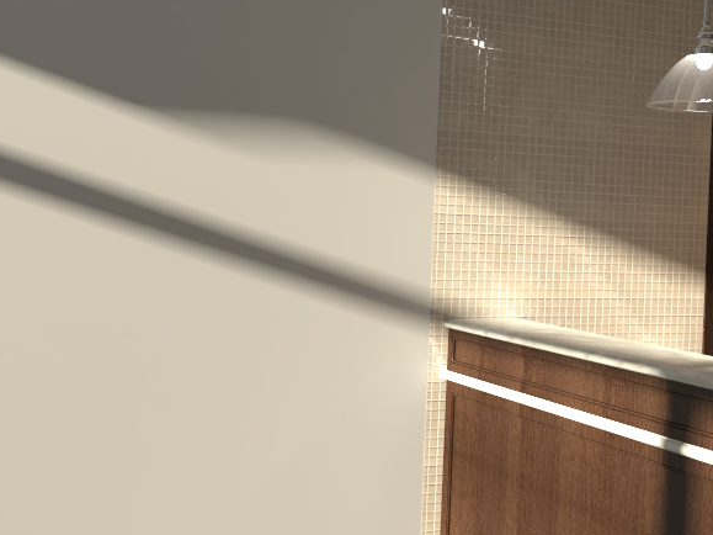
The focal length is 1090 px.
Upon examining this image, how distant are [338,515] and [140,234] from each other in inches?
47.1

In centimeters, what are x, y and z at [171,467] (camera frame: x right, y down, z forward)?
(-60, 64, 352)

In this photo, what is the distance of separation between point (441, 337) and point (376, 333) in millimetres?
261

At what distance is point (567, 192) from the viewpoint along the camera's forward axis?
4103mm

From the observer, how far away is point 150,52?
339cm

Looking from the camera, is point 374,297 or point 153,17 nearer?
point 153,17

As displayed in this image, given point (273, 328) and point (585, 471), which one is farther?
point (273, 328)

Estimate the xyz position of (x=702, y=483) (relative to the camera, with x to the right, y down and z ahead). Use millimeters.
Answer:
(870, 543, 2798)

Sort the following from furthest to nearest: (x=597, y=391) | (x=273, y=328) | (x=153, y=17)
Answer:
(x=273, y=328) > (x=153, y=17) > (x=597, y=391)

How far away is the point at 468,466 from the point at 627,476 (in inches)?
33.2

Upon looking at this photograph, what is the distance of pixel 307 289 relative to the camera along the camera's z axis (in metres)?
3.68

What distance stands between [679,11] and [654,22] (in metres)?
0.13

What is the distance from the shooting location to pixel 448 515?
3916mm

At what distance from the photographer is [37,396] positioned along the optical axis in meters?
3.32

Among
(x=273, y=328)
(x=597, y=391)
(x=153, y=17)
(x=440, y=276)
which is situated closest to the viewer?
(x=597, y=391)

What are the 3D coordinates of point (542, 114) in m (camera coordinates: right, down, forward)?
(0.69, -0.57, 4.04)

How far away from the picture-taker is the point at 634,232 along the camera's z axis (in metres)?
4.25

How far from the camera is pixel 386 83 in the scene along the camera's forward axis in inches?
148

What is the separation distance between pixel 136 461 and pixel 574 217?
1.84 meters

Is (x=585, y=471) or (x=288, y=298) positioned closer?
(x=585, y=471)

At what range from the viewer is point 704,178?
14.4 feet

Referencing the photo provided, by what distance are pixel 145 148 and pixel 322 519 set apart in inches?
55.0

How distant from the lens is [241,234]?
3.56 metres
